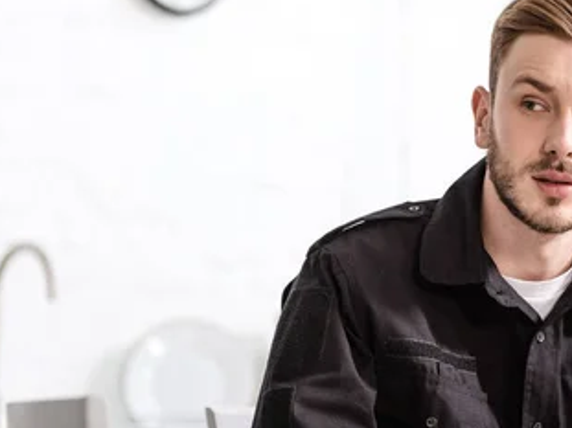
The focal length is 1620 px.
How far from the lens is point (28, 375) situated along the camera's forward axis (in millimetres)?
3521

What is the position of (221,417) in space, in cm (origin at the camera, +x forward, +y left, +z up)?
(215, 9, -27)

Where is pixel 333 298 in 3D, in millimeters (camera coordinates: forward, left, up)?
(1850, -55, -97)

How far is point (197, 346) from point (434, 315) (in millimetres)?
1856

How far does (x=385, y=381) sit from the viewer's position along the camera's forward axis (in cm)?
184

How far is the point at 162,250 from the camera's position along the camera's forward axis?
12.0ft

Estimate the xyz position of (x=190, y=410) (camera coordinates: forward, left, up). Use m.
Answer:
(3.66, 0.22, -0.45)

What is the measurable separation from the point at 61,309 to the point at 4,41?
1.97 feet

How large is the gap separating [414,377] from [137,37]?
2030 millimetres

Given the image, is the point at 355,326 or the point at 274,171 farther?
the point at 274,171

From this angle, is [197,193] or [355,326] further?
[197,193]

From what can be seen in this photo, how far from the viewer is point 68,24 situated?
363 centimetres

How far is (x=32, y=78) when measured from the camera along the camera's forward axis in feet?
11.7

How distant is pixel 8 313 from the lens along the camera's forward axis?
3.52 m

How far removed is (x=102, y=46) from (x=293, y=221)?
607 millimetres

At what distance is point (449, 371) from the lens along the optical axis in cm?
184

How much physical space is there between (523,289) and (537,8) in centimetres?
33

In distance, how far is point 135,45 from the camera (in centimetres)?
370

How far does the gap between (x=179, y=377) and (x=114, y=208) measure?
407 millimetres

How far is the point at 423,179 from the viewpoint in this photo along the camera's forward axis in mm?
3957

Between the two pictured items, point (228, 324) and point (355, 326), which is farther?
point (228, 324)
